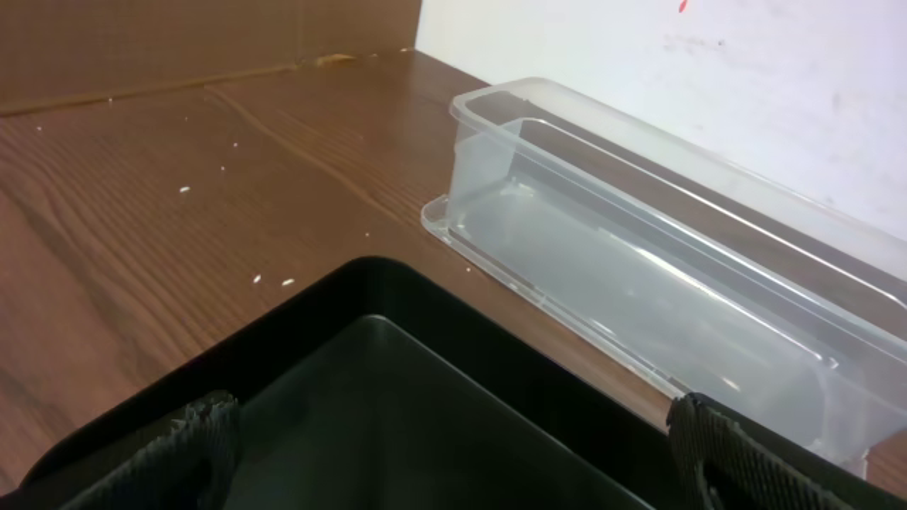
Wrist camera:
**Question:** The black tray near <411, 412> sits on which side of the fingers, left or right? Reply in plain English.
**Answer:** left

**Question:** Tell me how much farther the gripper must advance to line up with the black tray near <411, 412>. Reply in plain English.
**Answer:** Roughly 4.2 inches ahead of the tips.

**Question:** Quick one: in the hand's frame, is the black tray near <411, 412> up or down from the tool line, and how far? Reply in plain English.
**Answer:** It's 4.2 inches down in the gripper's frame.

